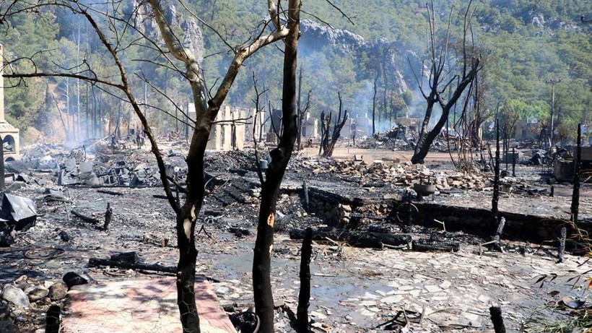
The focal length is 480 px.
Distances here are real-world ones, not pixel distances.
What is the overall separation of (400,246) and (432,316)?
10.2 feet

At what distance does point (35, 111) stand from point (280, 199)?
39.7m

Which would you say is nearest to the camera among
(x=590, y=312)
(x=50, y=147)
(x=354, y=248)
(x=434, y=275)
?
(x=590, y=312)

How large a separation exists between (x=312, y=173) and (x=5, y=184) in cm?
951

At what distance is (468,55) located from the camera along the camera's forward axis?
37.7 metres

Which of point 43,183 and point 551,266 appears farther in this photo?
point 43,183

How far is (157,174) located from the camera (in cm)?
1931

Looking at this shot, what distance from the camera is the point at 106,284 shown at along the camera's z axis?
501 centimetres

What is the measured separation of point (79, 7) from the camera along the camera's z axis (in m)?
2.37

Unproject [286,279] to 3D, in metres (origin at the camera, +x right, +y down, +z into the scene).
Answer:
(-0.13, 1.63, 6.98)

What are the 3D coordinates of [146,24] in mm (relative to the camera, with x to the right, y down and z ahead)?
(-23404, -22327, 76125)

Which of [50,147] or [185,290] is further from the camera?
[50,147]

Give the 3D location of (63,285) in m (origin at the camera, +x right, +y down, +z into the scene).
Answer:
(-2.57, 1.32, 5.38)

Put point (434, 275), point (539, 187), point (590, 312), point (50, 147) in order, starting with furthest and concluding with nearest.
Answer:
point (50, 147) → point (539, 187) → point (434, 275) → point (590, 312)

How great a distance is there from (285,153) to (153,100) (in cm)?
5668

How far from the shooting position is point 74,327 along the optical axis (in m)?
3.96

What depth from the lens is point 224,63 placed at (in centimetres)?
7494

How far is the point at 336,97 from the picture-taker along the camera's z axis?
254ft

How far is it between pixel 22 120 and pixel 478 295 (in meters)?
43.9

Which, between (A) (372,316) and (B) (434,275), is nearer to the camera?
(A) (372,316)

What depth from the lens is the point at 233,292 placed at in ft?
20.5

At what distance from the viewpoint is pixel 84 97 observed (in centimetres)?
5350

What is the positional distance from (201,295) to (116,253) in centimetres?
375
